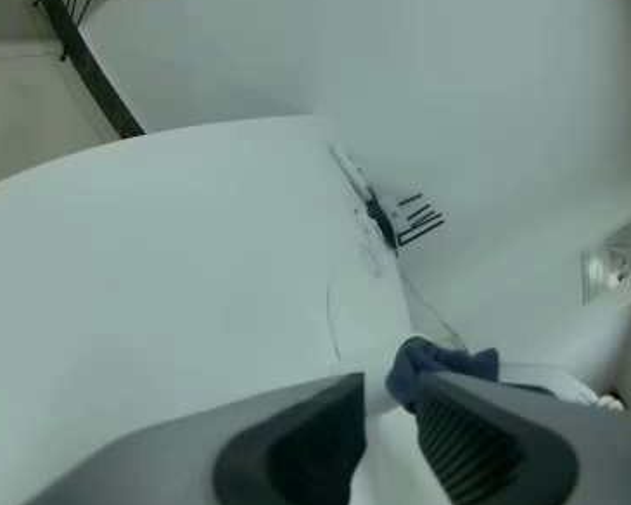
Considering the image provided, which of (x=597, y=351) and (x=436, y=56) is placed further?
(x=597, y=351)

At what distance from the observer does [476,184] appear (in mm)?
1007

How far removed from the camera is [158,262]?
17.6 cm

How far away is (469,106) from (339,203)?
2.469 ft

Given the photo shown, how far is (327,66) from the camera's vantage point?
34.72 inches

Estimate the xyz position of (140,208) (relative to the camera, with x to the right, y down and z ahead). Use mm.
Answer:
(-128, -31, 180)

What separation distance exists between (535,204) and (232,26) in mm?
1568

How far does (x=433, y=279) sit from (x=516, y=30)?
3.970 feet

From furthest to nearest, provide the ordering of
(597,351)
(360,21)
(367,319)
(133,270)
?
(597,351) → (360,21) → (367,319) → (133,270)

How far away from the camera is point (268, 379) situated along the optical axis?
20.5 cm

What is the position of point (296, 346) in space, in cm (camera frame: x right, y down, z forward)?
(-2.1, 9.4, 25.7)

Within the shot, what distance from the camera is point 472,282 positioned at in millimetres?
1151

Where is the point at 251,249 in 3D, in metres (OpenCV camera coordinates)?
(-0.067, -0.003, 0.277)

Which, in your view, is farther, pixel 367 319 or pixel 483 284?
pixel 483 284

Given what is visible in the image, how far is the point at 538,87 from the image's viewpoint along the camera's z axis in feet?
2.401

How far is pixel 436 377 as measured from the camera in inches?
3.54

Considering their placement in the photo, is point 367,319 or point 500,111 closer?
point 367,319

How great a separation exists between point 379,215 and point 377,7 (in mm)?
801

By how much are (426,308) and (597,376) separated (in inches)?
98.31

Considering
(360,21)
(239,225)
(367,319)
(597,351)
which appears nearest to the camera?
(239,225)

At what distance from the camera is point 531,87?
74.2 cm

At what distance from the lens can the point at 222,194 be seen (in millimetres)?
275

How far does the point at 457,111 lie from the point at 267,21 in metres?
0.833
